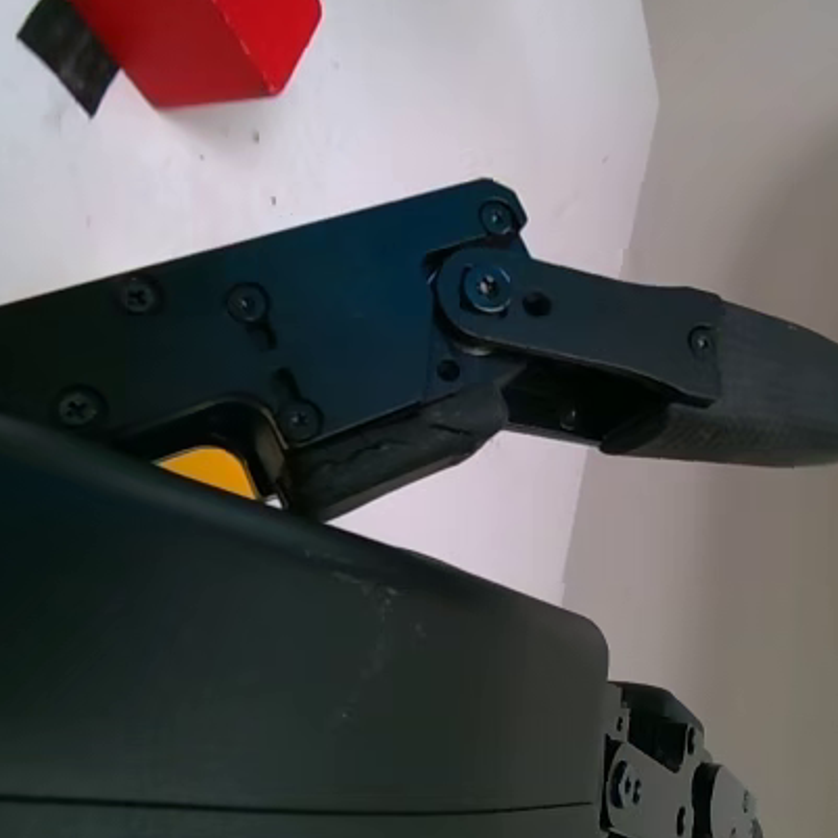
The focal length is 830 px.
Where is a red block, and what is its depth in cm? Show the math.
Location: (191, 1)
Opposite edges: (78, 11), (320, 11)
Span in pixels = 320 - 78 = 242 px
True span ≈ 7.4 cm
Depth = focal length * true span / span in pixels = 830 * 7.4 / 242 = 25.4 cm
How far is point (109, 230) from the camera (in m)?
0.267
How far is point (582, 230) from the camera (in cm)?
76.3
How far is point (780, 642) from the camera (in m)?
0.937
